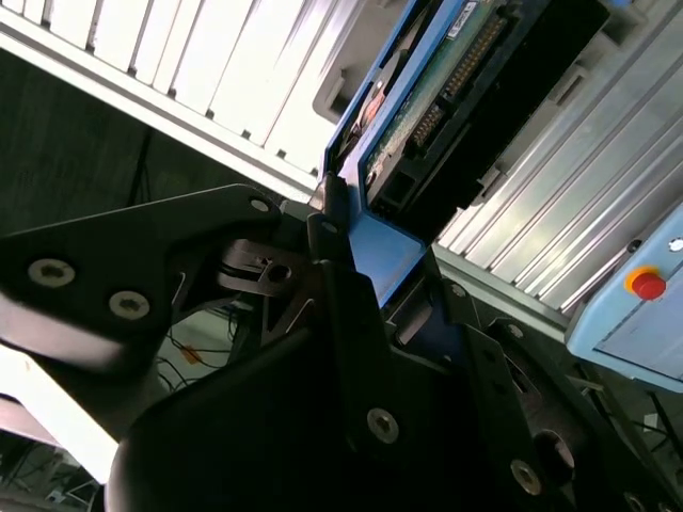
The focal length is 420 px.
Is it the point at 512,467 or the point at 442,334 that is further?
the point at 442,334

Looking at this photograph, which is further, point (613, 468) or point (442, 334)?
point (442, 334)

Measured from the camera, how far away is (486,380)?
8.8cm

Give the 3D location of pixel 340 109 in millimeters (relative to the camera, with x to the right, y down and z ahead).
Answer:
(1, -132, 386)

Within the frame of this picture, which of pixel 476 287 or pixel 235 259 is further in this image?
pixel 476 287

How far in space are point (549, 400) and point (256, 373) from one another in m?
0.08

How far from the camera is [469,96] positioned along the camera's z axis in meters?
0.12

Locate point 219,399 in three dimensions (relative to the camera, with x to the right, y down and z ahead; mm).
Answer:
(-18, 22, 63)

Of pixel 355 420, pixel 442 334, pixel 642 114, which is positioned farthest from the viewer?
pixel 642 114

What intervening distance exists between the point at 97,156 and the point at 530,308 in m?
1.27

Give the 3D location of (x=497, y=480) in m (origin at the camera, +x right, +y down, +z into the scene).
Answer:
(0.025, 0.037, 0.068)

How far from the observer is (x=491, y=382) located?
88 millimetres

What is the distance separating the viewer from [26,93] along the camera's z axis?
3.867ft

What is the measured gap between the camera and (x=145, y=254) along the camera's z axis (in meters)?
0.08

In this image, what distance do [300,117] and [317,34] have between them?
76mm

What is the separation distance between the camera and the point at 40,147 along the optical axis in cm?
126.0

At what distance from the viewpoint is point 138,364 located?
0.07 metres

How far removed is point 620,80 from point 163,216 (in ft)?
1.49

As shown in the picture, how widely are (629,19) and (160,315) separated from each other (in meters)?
0.42

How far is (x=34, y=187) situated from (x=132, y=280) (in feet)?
5.17

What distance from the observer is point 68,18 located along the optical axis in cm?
37.4

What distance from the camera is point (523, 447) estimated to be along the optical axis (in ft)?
0.25

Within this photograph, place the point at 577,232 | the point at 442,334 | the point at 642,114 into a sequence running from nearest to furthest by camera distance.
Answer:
the point at 442,334, the point at 642,114, the point at 577,232
